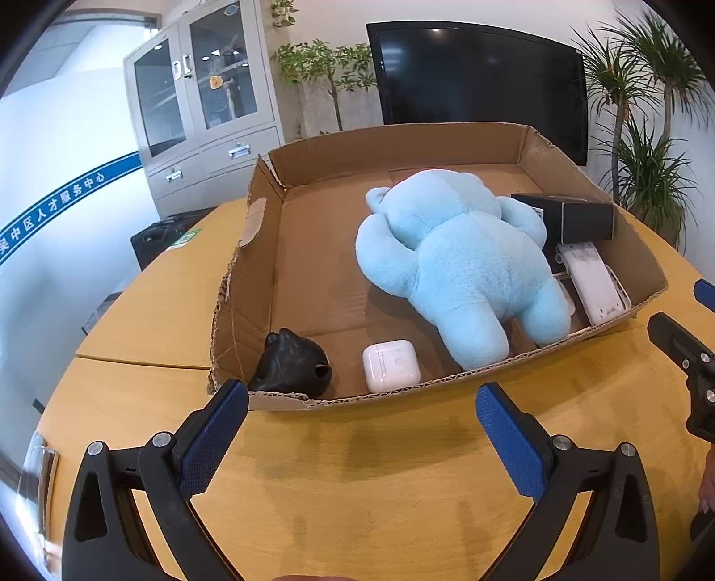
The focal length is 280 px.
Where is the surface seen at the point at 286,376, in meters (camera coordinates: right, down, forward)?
(-0.043, 0.044, 0.160)

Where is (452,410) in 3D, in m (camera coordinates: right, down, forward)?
(0.076, 0.085, 0.199)

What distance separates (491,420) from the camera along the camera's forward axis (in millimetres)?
91

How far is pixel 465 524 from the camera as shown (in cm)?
12.8

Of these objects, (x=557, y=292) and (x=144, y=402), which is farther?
(x=144, y=402)

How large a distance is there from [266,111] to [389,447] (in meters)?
1.24

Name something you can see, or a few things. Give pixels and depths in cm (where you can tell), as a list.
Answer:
- white earbud case (392, 364): 19.4 cm
- wooden table (358, 469): 17.2 cm
- black box (575, 216): 19.7 cm
- shallow cardboard tray (276, 276): 29.2 cm
- light blue plush toy (456, 264): 17.4 cm
- grey glass-door cabinet (201, 111)

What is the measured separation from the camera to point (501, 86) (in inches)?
33.39

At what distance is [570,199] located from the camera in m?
0.21

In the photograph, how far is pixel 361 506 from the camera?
14.8 cm

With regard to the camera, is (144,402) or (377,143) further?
(377,143)

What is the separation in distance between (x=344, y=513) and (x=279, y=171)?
0.41m

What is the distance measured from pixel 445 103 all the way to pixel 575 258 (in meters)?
1.14

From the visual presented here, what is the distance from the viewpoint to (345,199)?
1.154 feet

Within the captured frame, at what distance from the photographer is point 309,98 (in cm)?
118.8

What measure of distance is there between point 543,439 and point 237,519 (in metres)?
0.20

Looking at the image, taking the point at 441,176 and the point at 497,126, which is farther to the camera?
the point at 497,126

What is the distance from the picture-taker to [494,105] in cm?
91.9
